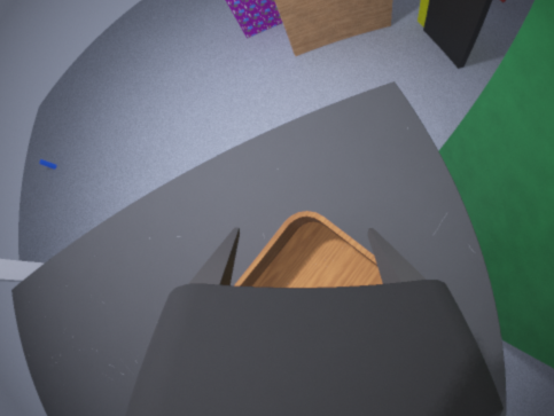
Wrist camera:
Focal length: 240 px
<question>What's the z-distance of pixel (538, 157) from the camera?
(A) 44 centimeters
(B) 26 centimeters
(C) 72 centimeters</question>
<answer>B</answer>
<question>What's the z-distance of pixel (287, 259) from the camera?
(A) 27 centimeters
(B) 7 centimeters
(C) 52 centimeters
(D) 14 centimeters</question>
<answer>A</answer>
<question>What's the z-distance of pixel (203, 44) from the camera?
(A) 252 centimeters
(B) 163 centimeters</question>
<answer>B</answer>
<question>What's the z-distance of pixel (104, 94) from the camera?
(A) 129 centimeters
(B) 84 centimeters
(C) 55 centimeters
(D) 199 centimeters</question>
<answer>D</answer>
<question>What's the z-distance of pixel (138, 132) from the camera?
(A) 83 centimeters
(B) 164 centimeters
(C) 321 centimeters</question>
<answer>B</answer>
